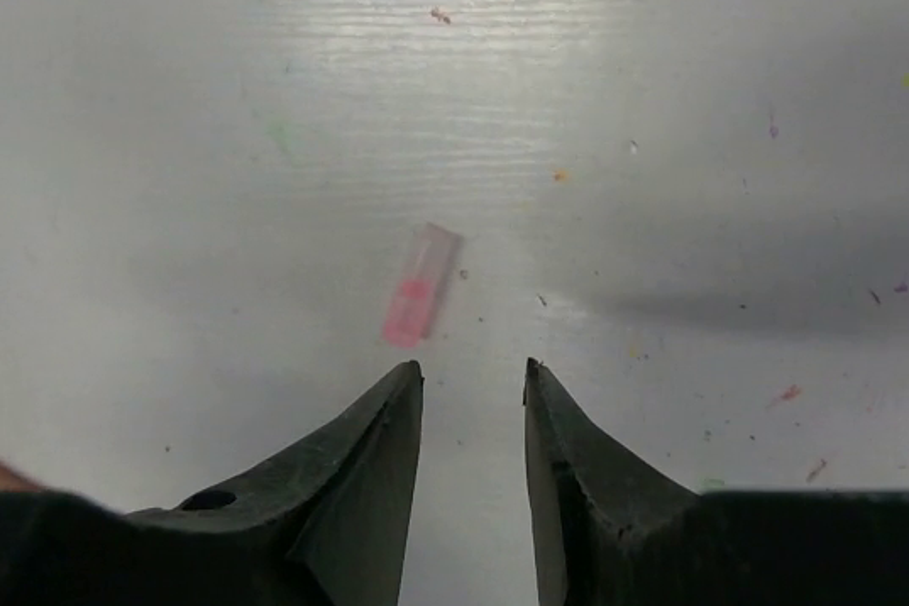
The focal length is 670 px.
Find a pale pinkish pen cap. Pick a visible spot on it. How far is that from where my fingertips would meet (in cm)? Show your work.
Where the fingertips would meet: pixel (470, 382), depth ≈ 14.9 cm
Pale pinkish pen cap: pixel (434, 247), depth ≈ 20.9 cm
Ahead = object depth − fingertip depth = 20.9 − 14.9 = 6.0 cm
Right of the fingertips ≈ -1.4 cm
Down from the fingertips ≈ -3.5 cm
Straight-line distance = √(ahead² + right² + down²) = √(6.0² + (-1.4)² + (-3.5)²) = 7.1 cm
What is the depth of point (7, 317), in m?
0.270
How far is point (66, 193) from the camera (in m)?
0.241
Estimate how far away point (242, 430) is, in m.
0.255
